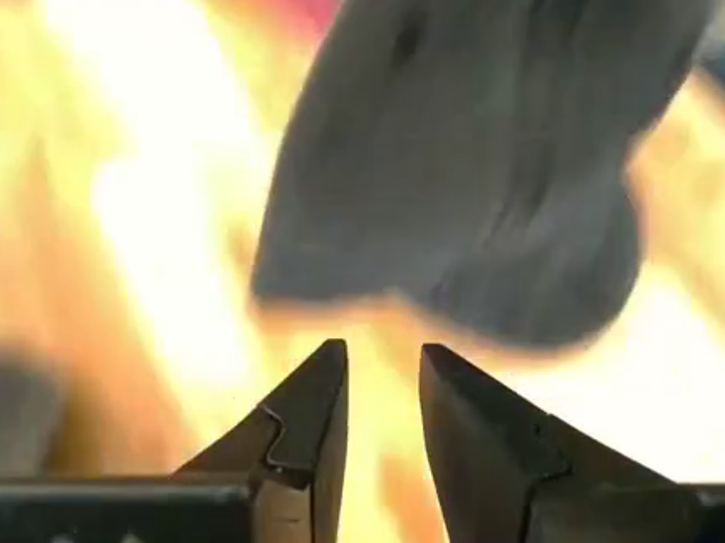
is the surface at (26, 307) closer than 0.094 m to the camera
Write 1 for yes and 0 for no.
0
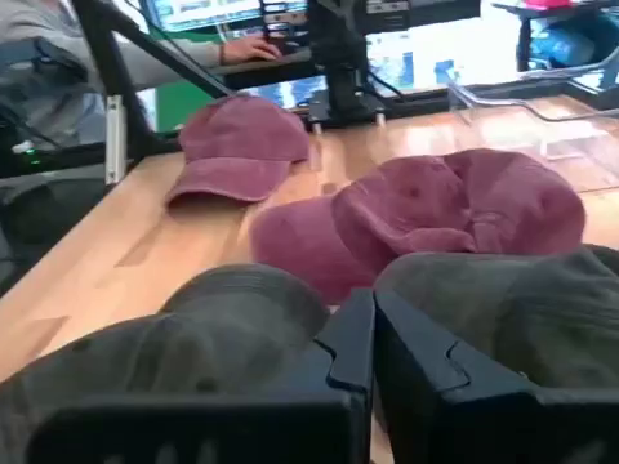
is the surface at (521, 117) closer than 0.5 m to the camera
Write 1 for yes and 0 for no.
0
